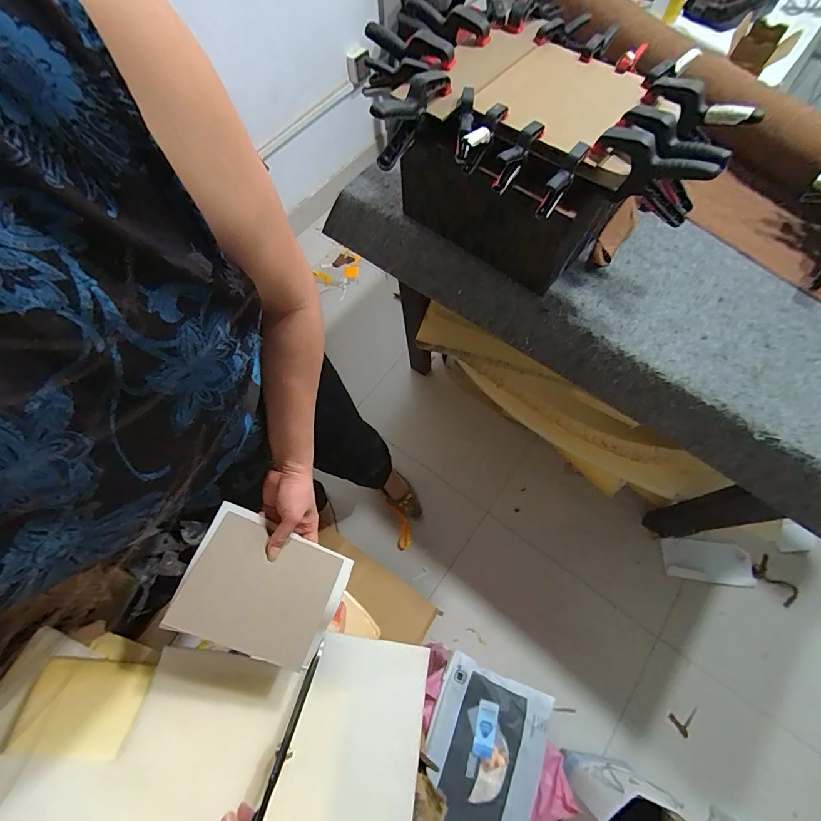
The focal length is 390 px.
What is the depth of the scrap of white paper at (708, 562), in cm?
120.9
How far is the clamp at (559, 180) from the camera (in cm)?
56.4
